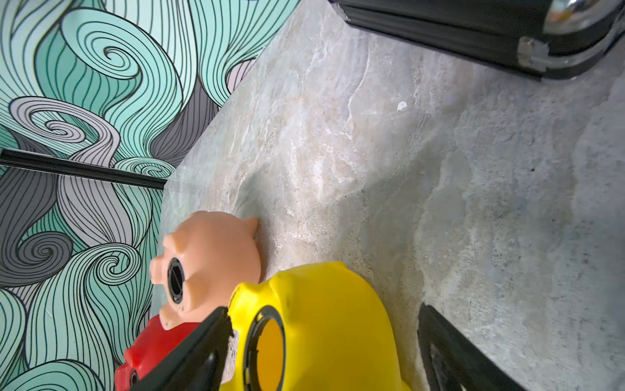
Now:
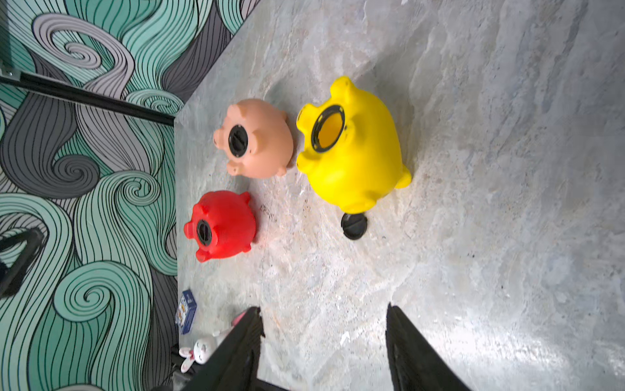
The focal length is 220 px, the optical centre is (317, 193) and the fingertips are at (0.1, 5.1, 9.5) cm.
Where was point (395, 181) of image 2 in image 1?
out of view
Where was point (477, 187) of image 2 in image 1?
out of view
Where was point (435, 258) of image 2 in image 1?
out of view
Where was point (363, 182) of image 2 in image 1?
out of view
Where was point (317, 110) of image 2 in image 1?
[255, 301]
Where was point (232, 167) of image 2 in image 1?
[165, 319]
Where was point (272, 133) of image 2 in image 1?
[221, 270]
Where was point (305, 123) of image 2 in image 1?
[240, 317]
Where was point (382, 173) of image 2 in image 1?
out of view
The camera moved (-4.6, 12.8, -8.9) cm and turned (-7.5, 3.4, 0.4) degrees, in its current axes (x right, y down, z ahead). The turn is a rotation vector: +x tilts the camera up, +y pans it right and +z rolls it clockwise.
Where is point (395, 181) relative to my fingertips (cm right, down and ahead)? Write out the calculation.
Same point in image 1: out of view, so can't triangulate
Depth by eye ≈ 21.8 cm
Right of the camera ≈ 7.6 cm
Down from the camera ≈ -1.1 cm
From the fingertips = (right, down, depth) - fingertips = (7.6, -1.1, 21.8) - (0.1, 5.1, 9.5) = (7.5, -6.2, 12.3) cm
Between the fingers? no
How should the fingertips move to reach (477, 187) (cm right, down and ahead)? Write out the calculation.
Same point in image 1: out of view, so can't triangulate
Depth by eye ≈ 21.3 cm
Right of the camera = (x - centre x) · depth / focal length = (477 - 317) · 21.3 / 220 = 15.5 cm
Down from the camera = (y - centre y) · depth / focal length = (187 - 193) · 21.3 / 220 = -0.6 cm
From the fingertips = (right, down, depth) - fingertips = (15.5, -0.6, 21.3) - (0.1, 5.1, 9.5) = (15.4, -5.7, 11.8) cm
Between the fingers? no
